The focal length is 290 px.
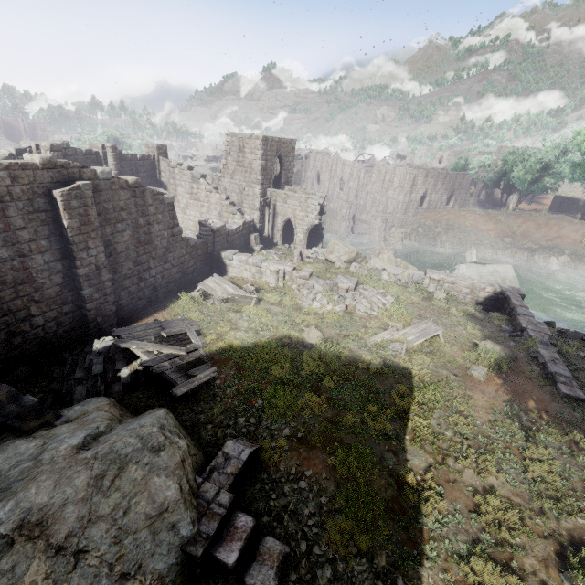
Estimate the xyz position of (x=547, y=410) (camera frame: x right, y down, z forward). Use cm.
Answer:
(904, 420, 1039)

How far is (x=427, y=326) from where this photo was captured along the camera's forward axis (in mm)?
14258

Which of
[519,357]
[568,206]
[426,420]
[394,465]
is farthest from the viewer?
[568,206]

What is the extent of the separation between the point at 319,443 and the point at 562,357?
1240cm

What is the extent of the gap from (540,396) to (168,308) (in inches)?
681

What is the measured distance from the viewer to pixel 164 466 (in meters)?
6.59

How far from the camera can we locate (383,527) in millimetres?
6809

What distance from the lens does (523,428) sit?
9625 mm

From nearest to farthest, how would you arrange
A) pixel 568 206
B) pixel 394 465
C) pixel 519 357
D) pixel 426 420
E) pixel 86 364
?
1. pixel 394 465
2. pixel 426 420
3. pixel 86 364
4. pixel 519 357
5. pixel 568 206

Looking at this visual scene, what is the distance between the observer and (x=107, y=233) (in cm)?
1312

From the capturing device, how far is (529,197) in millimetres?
62656

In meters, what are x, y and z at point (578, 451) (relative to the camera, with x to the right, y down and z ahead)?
(8.74, 4.85, 8.95)

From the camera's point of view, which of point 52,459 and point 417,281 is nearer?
point 52,459

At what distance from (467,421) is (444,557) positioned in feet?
14.3

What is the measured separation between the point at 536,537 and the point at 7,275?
17002 millimetres

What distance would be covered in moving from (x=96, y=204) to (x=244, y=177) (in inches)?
707

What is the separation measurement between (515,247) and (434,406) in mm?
38983

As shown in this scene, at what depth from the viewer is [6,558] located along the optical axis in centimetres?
502

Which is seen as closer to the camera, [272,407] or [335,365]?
[272,407]

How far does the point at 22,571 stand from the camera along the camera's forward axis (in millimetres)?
4926

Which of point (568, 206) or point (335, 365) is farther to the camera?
point (568, 206)

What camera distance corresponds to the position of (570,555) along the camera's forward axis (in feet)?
20.6

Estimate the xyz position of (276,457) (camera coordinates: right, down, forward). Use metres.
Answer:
(-0.45, 4.69, 8.31)
